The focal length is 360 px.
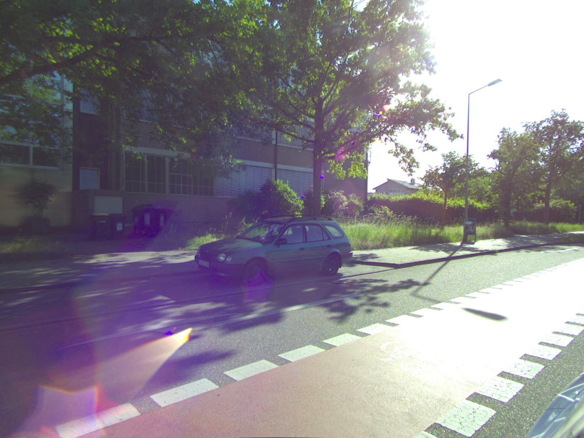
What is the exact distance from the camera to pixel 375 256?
12293 mm

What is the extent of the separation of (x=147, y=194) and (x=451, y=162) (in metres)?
20.5

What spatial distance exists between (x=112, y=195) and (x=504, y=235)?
937 inches

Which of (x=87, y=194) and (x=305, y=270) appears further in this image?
(x=87, y=194)

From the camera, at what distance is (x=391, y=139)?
18.7 metres

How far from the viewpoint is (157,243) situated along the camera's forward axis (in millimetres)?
12846

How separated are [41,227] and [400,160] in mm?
16810

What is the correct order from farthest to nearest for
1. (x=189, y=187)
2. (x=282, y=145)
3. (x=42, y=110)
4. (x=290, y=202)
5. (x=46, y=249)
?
(x=282, y=145) > (x=189, y=187) > (x=290, y=202) > (x=46, y=249) > (x=42, y=110)

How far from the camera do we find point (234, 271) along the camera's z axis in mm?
7431

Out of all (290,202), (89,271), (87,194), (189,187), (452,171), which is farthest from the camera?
(452,171)

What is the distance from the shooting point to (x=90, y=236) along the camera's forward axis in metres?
14.4

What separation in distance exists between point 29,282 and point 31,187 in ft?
29.7

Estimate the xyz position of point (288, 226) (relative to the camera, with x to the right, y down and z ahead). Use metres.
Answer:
(-0.09, 0.18, 8.56)

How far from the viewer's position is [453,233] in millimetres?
20461

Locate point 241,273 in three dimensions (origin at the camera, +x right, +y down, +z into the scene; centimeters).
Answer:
(-109, 113, 782)

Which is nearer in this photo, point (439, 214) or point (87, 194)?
point (87, 194)

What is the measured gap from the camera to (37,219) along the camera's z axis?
14002mm

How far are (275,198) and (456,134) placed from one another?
8.85 m

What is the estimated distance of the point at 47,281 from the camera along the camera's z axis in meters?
6.94

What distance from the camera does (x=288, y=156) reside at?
2607cm

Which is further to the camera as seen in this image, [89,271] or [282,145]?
[282,145]

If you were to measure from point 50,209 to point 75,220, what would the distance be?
1307 millimetres

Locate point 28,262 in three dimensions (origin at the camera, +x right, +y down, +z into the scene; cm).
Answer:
(-622, 100, 835)
